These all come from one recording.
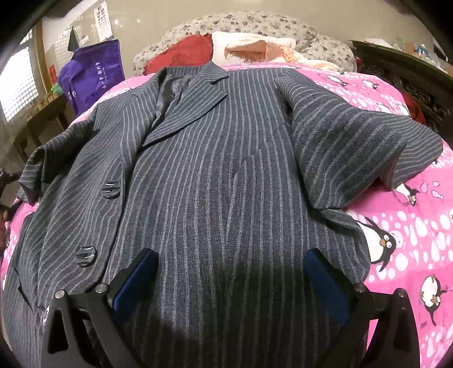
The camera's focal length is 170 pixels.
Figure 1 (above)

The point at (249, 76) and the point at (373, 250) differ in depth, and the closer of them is the point at (373, 250).
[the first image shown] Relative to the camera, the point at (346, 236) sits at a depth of 4 inches.
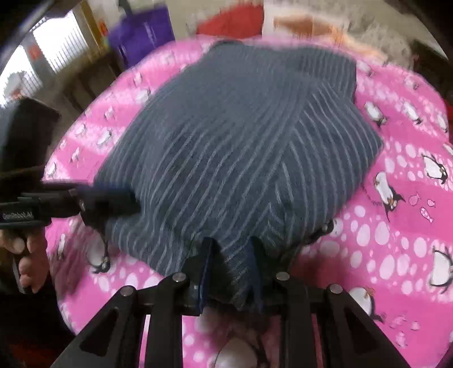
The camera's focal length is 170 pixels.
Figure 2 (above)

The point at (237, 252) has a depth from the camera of 4 inches.
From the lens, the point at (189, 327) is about 5 inches away.
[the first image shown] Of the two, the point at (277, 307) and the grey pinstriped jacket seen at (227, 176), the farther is the grey pinstriped jacket seen at (227, 176).
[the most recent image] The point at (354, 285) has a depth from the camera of 5 inches.
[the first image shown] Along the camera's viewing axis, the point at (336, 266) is 3 inches out.
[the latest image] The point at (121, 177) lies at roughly 6 inches from the camera.
